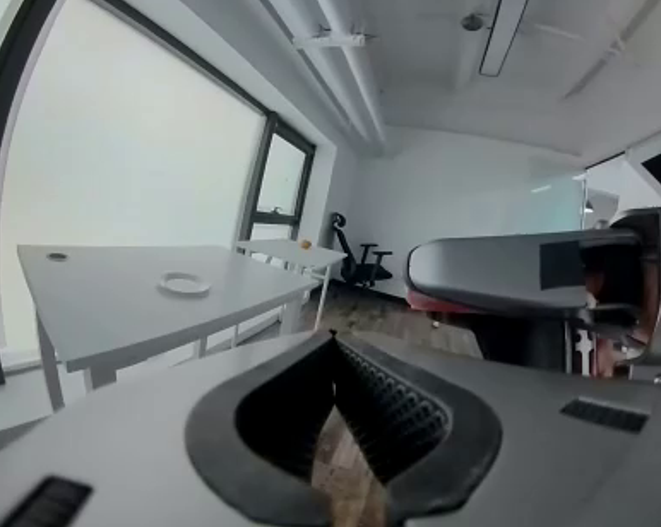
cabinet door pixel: not in frame
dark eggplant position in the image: not in this picture
line length the spot at (189, 171) to the plate at (187, 286): 1.1 m
